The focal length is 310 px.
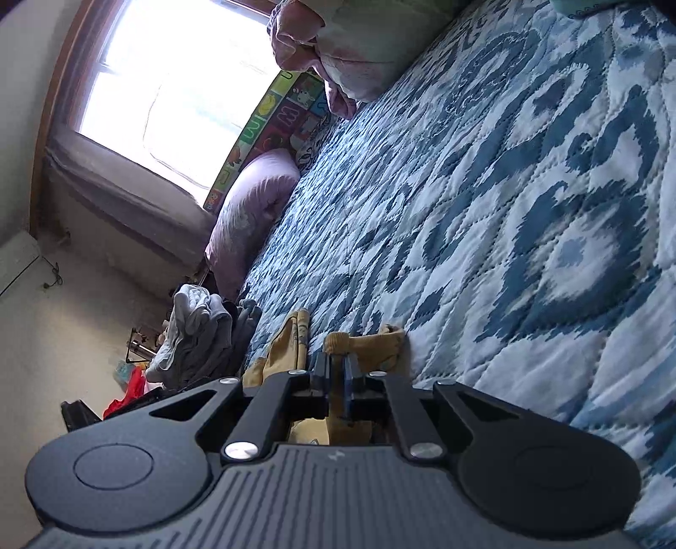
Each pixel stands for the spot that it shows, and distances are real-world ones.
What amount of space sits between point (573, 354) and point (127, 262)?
2553mm

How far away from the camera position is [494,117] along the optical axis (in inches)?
7.92

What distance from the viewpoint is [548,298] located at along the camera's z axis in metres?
0.10

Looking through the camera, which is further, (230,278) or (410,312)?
(230,278)

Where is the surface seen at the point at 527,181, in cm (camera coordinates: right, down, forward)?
(10.5, -5.7, 14.2)

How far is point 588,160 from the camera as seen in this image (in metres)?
0.10

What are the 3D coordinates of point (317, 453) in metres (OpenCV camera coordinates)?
(-0.004, 0.034, 0.058)

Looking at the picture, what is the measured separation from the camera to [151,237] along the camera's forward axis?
6.043 feet

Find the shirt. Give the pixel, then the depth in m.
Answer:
[368,342], 0.150 m

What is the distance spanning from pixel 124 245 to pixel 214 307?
191.8 cm

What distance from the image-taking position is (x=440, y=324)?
0.523ft

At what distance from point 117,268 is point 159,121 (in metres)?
1.21

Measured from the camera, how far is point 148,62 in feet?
4.29

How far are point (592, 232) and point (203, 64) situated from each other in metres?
1.99

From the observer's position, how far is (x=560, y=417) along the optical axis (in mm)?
78

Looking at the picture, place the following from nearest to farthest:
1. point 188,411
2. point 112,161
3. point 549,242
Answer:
1. point 188,411
2. point 549,242
3. point 112,161

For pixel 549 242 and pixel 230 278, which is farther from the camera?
pixel 230 278

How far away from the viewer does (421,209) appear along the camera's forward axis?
24.0cm
